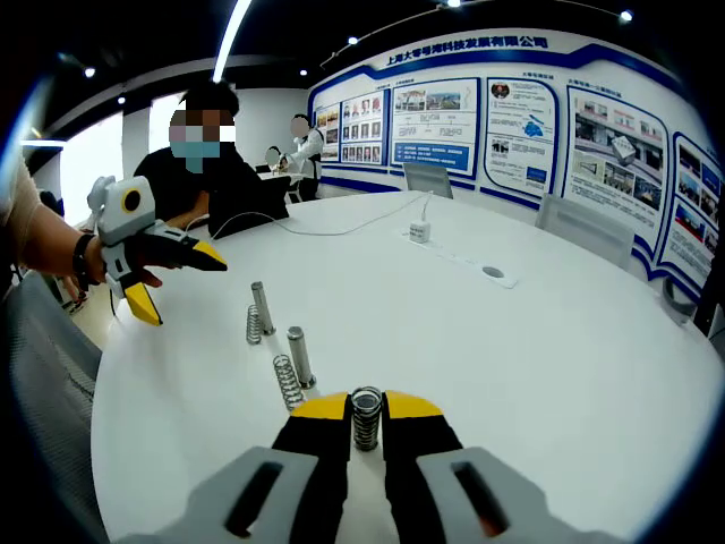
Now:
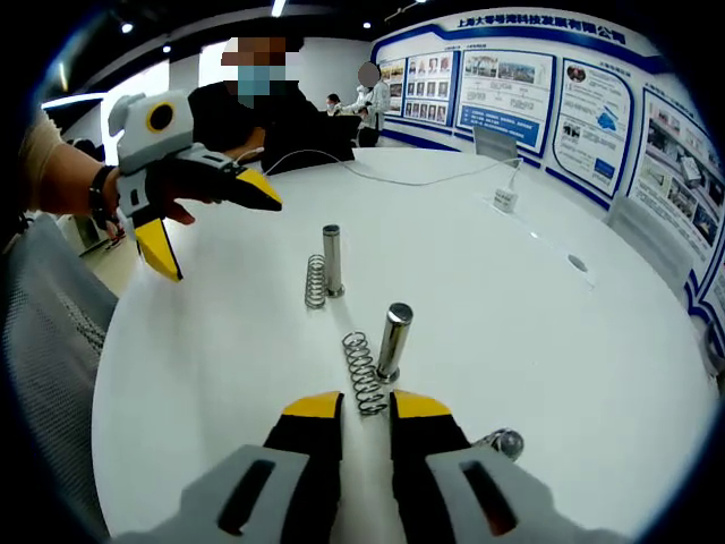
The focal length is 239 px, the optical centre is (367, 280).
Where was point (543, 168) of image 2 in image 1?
[477, 188]
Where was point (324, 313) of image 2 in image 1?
[262, 347]
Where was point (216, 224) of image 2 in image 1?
[179, 284]
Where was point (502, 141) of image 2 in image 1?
[432, 171]
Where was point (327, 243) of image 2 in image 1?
[255, 295]
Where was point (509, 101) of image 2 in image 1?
[438, 131]
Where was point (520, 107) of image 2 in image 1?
[449, 134]
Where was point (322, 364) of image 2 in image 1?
[262, 381]
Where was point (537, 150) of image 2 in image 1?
[469, 172]
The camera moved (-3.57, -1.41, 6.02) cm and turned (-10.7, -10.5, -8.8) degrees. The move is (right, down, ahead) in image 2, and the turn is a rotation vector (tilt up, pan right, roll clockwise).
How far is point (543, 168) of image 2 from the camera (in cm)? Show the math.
Match in image 1: (477, 188)
Lens distortion: too large to triangulate
Depth by eye ≈ 150.1 cm
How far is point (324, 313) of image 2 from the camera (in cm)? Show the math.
Match in image 1: (262, 347)
Lens distortion: too large to triangulate
Depth by eye ≈ 17.4 cm
